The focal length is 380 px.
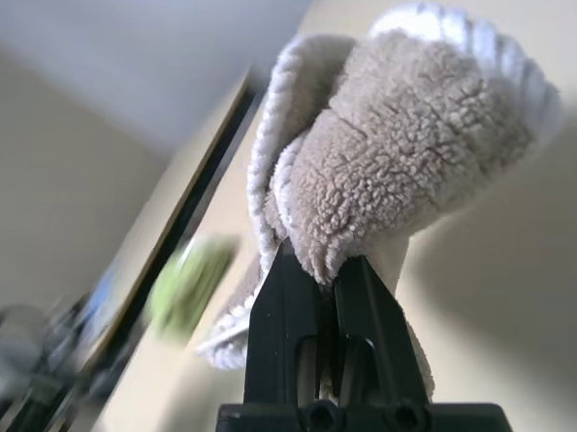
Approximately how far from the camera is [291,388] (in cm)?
7.3

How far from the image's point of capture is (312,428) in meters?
0.060

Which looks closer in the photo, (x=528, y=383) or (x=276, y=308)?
(x=276, y=308)

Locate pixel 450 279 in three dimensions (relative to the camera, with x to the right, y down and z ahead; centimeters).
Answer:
(11.4, 4.5, 26.9)

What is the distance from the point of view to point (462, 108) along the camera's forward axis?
0.323 ft

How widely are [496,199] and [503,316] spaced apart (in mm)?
87

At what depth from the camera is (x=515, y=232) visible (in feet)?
0.817

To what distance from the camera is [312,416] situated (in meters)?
0.062

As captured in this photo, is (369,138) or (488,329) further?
(488,329)

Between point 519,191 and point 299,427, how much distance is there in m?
0.260

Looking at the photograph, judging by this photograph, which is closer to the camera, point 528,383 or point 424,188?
point 424,188

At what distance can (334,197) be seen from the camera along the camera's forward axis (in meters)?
0.105

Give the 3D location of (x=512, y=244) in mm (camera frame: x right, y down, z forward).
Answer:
(145, 19, 247)

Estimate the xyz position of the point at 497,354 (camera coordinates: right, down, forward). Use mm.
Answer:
(122, 81, 222)

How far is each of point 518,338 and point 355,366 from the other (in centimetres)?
18.2

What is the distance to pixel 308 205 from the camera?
109mm

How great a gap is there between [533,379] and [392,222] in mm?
166

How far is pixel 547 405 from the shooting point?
0.633 feet

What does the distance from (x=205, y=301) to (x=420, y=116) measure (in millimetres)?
529

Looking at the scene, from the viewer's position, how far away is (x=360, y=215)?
104 mm

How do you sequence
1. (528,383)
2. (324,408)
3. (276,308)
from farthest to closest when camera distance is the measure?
(528,383) > (276,308) > (324,408)

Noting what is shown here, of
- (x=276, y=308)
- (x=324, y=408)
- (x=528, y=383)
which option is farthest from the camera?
(x=528, y=383)

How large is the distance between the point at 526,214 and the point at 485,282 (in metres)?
0.052
